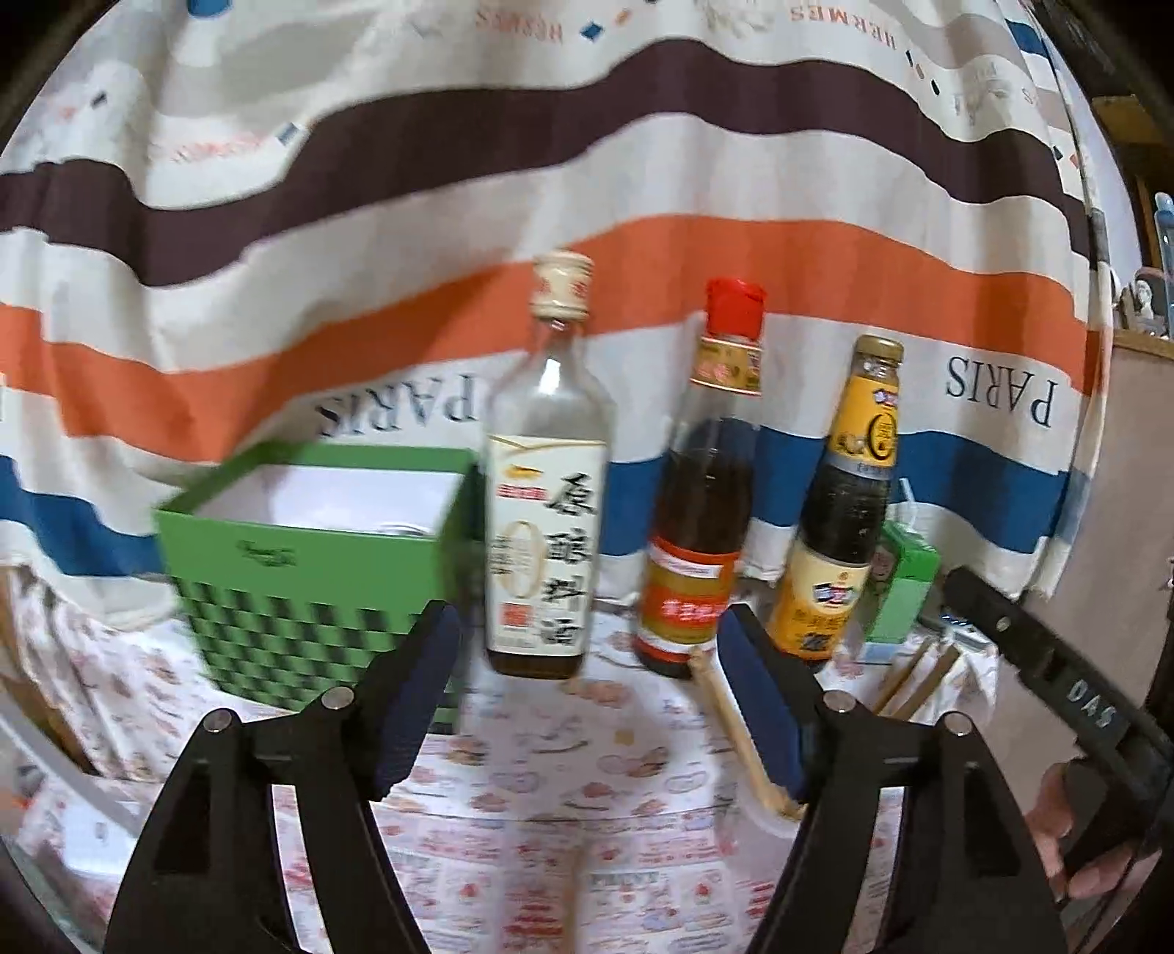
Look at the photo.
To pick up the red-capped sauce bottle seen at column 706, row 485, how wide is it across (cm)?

5.4

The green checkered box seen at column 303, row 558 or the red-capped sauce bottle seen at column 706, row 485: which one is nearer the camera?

green checkered box

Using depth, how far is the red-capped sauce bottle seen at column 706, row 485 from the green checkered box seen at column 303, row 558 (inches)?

8.4

